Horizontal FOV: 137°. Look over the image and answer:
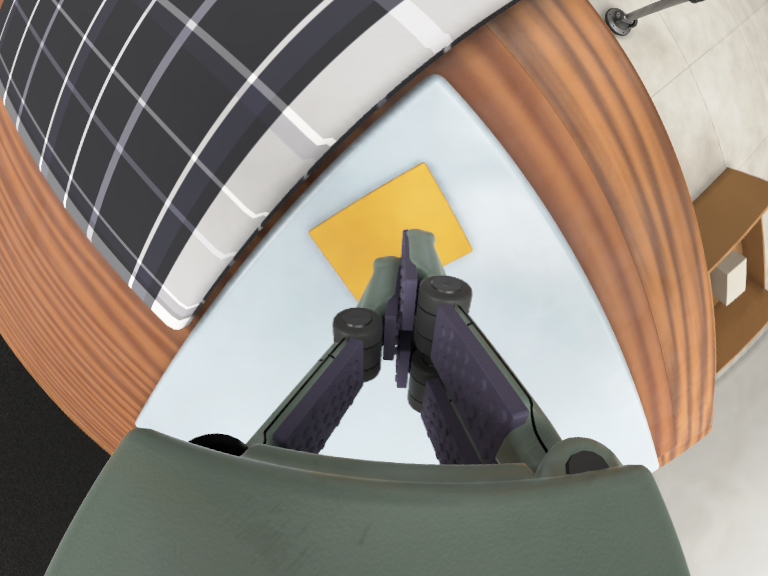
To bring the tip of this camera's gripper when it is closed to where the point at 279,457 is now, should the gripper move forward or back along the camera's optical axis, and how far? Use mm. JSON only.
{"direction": "back", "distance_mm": 89}

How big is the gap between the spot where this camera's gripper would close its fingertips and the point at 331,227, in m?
0.08

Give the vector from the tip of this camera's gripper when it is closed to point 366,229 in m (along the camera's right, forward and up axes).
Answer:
(-0.017, 0.053, 0.036)

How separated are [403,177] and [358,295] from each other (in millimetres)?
79

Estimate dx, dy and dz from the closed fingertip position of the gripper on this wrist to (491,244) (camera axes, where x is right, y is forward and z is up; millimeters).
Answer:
(57, 54, 28)

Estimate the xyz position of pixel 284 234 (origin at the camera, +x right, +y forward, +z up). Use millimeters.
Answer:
(-62, 192, 33)

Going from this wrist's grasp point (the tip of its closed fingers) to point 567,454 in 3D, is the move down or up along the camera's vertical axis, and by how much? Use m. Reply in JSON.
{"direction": "down", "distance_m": 0.024}

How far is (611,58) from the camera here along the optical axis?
0.13 meters

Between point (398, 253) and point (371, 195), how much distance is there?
0.04 m

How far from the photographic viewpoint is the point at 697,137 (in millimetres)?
674

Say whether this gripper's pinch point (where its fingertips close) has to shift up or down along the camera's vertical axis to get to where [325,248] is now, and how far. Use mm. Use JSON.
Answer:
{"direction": "up", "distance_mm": 26}

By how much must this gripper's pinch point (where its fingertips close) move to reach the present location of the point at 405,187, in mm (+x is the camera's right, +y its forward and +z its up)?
(5, 40, 57)

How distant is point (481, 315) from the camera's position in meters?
0.21

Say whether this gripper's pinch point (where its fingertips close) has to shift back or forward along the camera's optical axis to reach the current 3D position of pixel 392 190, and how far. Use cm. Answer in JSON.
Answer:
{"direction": "forward", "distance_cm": 4.1}

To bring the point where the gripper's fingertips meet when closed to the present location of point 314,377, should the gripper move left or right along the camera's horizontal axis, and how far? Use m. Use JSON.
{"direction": "left", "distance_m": 0.023}

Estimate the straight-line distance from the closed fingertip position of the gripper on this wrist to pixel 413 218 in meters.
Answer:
0.06

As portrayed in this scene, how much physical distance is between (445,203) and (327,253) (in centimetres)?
7.6

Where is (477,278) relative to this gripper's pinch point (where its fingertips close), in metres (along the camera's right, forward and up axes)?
(0.052, 0.065, 0.008)

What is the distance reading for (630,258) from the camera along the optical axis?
0.18m

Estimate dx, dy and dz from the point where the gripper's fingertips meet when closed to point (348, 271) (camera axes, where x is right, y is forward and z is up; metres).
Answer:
(-0.029, 0.067, 0.012)
